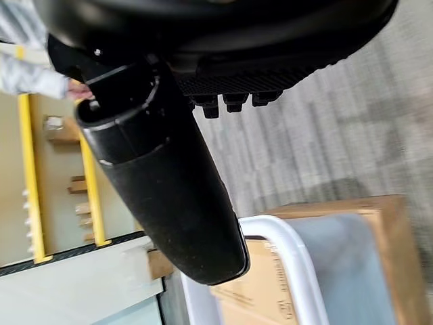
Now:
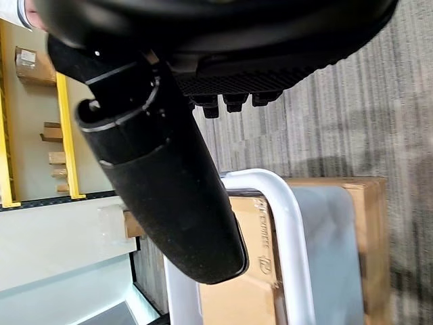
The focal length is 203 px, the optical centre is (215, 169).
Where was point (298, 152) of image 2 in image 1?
[309, 177]
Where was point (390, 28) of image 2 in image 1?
[372, 53]
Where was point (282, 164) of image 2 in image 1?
[296, 191]
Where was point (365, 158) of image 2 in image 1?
[378, 178]
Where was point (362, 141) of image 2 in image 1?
[369, 160]
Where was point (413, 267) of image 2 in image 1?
out of view
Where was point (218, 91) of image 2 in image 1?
on the gripper
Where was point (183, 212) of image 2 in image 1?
on the gripper
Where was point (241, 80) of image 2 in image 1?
on the gripper
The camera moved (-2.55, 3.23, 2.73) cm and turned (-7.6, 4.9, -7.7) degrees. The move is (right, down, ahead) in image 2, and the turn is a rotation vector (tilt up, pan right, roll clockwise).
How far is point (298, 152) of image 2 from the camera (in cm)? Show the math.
In image 1: (309, 177)
Lens distortion: small
Without the rotation = (309, 177) rotated by (7.6, -4.9, 7.7) degrees = (289, 161)
Disparity in x = 289 - 298 = -9 px, too small to triangulate
Estimated depth ≈ 72.1 cm
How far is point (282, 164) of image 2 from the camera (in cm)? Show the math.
In image 1: (296, 191)
Lens distortion: small
Without the rotation = (296, 191) rotated by (7.6, -4.9, 7.7) degrees = (274, 173)
Disparity in y = 173 - 164 = 9 px, too small to triangulate
Estimated depth ≈ 77.3 cm
